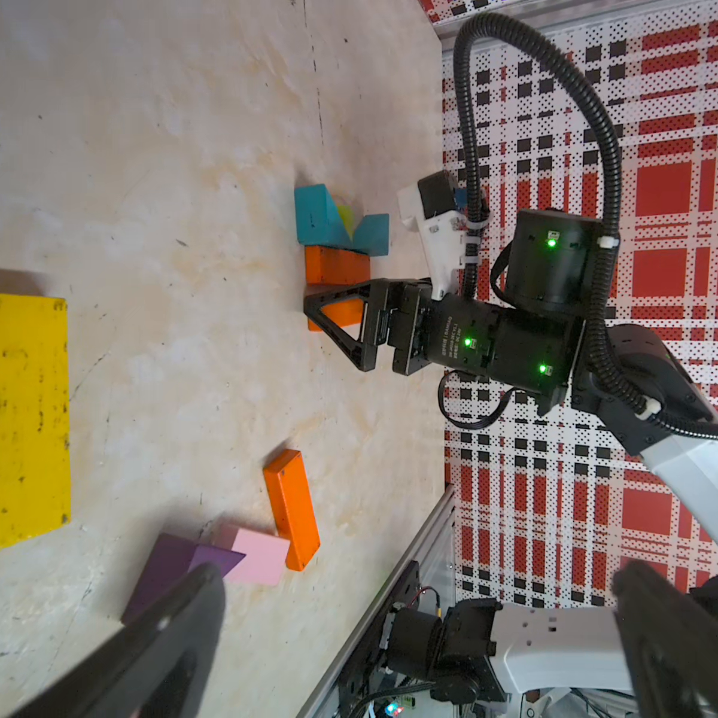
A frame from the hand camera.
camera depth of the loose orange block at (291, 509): 30 centimetres.
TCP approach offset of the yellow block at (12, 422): 6 centimetres.
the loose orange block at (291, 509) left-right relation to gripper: Left.
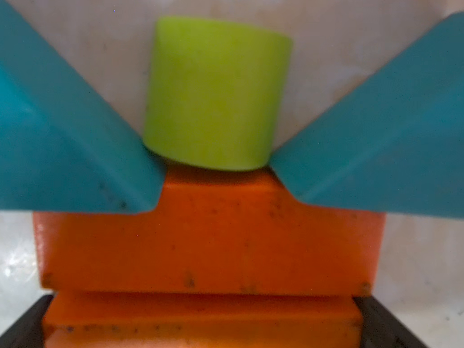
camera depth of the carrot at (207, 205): 7 centimetres.
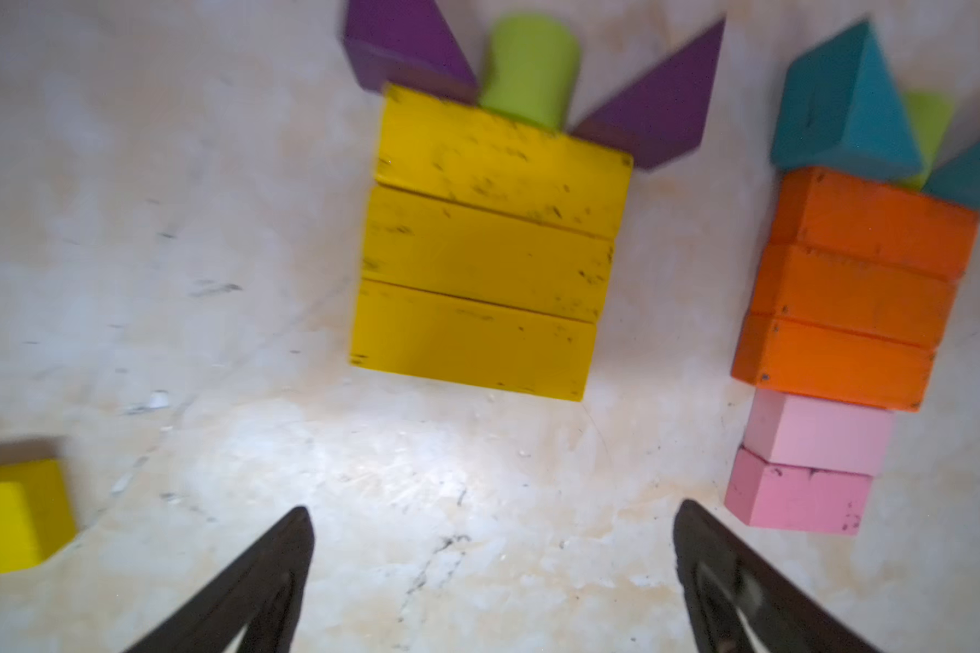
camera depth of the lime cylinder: 13 centimetres.
